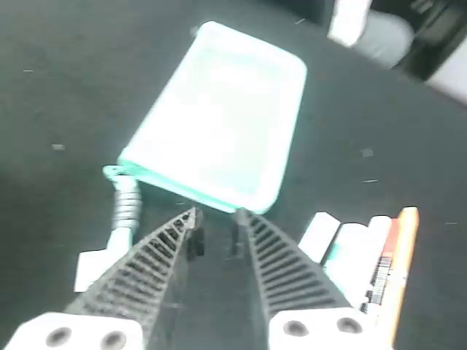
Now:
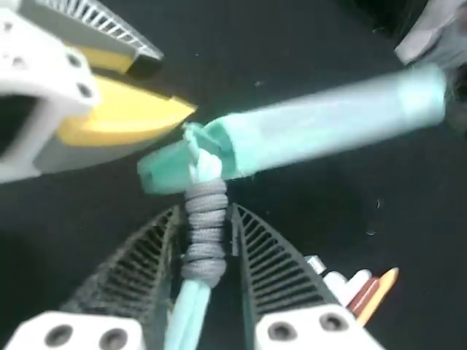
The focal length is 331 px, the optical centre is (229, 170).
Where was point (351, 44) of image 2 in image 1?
[288, 28]
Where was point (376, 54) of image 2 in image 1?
[315, 31]
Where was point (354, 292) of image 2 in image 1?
[378, 239]
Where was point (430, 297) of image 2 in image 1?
[460, 224]
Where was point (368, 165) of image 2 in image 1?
[344, 120]
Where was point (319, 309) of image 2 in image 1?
on the gripper
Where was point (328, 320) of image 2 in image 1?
on the gripper
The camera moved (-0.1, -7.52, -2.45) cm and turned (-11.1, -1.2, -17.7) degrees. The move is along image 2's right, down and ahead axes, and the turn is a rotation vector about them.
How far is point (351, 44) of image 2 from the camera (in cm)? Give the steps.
Same point in image 1: (288, 28)
Lens distortion: small
Corrected for the turn = (288, 28) rotated by (11.1, 1.2, 17.7) degrees = (357, -26)
Parallax in y = -26 − 44 = -70 px
Pixels from centre = -26 − 170 = -196 px
Depth = (focal length × move down − pixels from centre × move ahead) / parallax = (331 × (-7.52) − (-196) × (-2.45)) / (-70) = (-2489.12 − 480.2) / (-70) = -2969.32 / (-70) = 42.4 cm
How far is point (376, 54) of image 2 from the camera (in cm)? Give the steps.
Same point in image 1: (315, 31)
Lens distortion: small
Corrected for the turn = (315, 31) rotated by (11.1, 1.2, 17.7) degrees = (384, -13)
Parallax in y = -13 − 54 = -67 px
Pixels from centre = -13 − 170 = -183 px
Depth = (focal length × move down − pixels from centre × move ahead) / parallax = (331 × (-7.52) − (-183) × (-2.45)) / (-67) = (-2489.12 − 448.35) / (-67) = -2937.47 / (-67) = 43.8 cm
